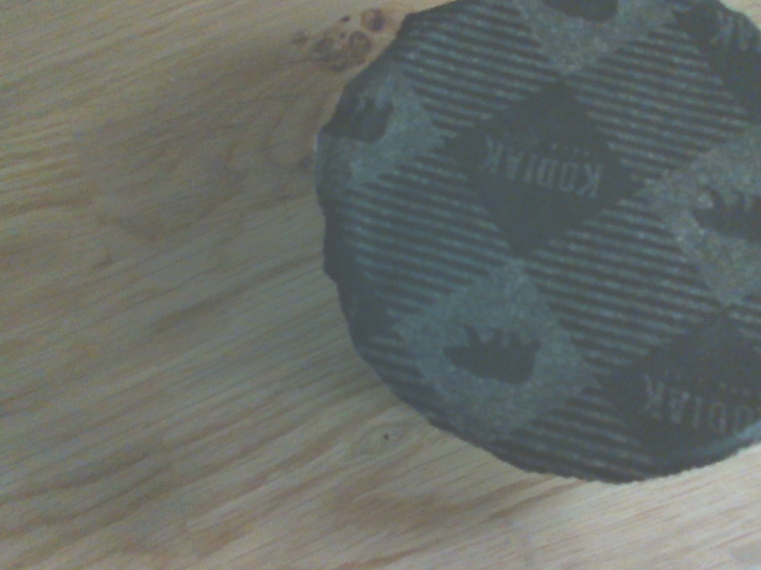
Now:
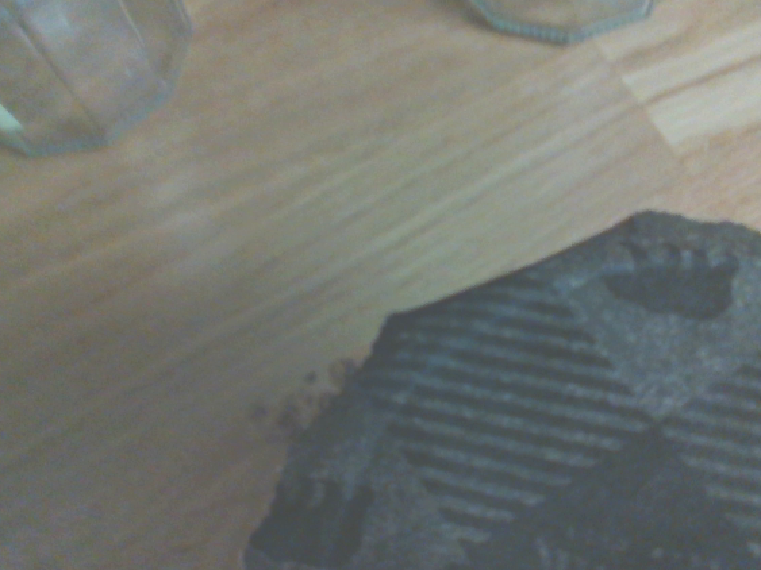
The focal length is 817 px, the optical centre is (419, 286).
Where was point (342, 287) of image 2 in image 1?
out of view
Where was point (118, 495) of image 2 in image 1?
[191, 89]
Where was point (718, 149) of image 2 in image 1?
out of view
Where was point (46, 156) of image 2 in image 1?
out of view
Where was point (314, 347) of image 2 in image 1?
[351, 1]
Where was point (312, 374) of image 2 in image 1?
[348, 21]
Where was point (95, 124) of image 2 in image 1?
out of view
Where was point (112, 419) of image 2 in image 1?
[189, 35]
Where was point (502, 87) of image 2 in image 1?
out of view
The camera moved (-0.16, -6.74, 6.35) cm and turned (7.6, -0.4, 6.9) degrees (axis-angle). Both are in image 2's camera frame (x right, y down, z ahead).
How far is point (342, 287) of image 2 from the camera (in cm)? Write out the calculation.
Same point in image 1: out of view, so can't triangulate
Depth: about 21.2 cm
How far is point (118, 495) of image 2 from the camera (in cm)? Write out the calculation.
Same point in image 1: (191, 89)
Lens distortion: small
Without the rotation = (191, 89) rotated by (-7.6, 0.4, -6.9) degrees = (187, 228)
Shift in y = 228 - 495 = -267 px
Pixels from centre = 228 - 286 = -58 px
Depth = (focal length * move down - pixels from centre * move ahead) / shift = (817 * (-6.74) - (-58) * 6.35) / (-267) = (-5506.58 - (-368.3)) / (-267) = -5138.28 / (-267) = 19.2 cm
